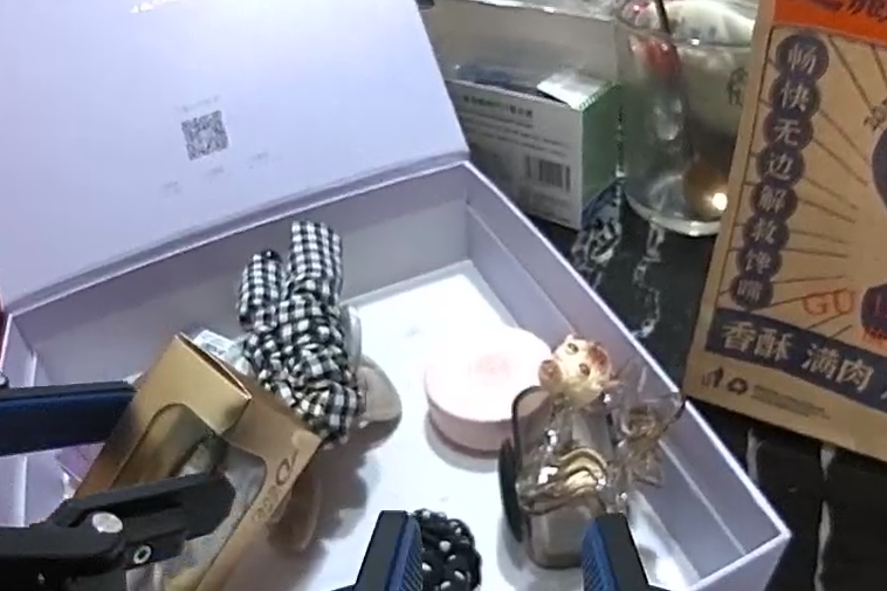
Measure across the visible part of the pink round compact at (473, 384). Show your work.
True span ≈ 5.0 cm
Endpoints: (444, 437), (507, 326)
Apparent span = √((507 − 444)² + (437 − 326)²) = 128 px
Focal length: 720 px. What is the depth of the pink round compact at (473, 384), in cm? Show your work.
Distance = focal length × true span ÷ apparent span = 720 × 5.0 ÷ 128 = 28.1 cm
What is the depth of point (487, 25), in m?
0.351
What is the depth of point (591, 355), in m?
0.202
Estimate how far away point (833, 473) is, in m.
0.252
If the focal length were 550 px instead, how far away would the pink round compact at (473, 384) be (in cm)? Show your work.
Distance = focal length × true span ÷ apparent span = 550 × 5.0 ÷ 128 = 21.5 cm
